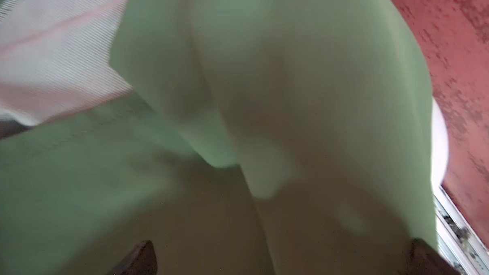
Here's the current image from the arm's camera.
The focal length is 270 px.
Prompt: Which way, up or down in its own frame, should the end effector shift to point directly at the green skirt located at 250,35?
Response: Up

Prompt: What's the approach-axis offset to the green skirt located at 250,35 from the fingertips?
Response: 7.7 cm

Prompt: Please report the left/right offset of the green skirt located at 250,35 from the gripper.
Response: Left 1.1 cm

